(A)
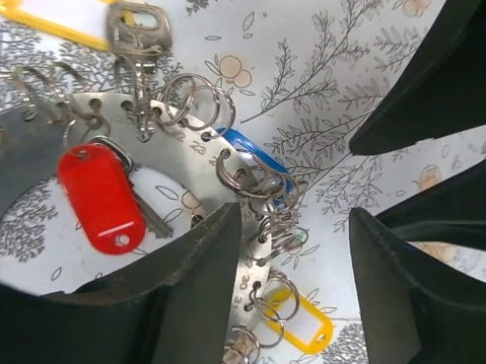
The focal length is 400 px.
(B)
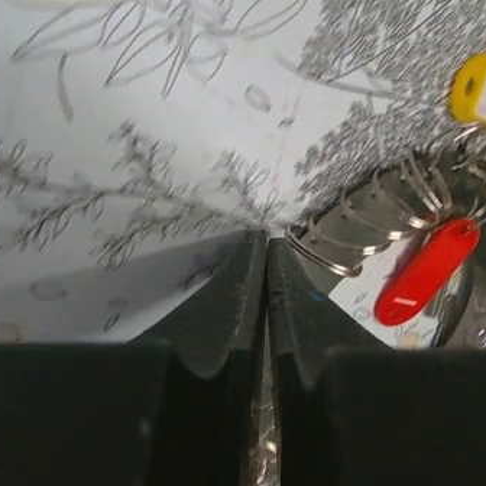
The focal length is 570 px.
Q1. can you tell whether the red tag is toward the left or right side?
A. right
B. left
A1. A

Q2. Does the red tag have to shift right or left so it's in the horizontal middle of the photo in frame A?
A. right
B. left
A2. A

